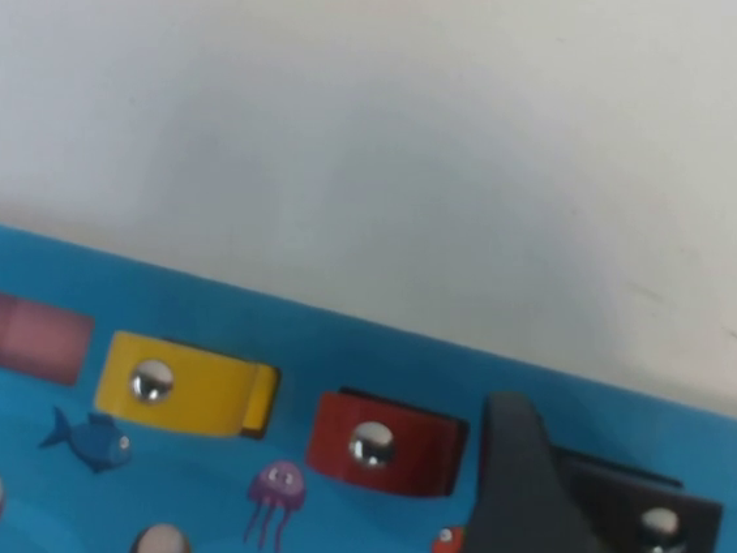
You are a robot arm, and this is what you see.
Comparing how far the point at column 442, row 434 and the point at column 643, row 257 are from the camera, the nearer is the point at column 442, row 434.
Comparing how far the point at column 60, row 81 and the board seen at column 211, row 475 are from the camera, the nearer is the board seen at column 211, row 475.
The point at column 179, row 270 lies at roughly 16.8 cm from the camera.
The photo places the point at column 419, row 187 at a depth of 16.6 cm.
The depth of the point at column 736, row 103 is 16.3 cm.
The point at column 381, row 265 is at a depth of 16.5 cm.
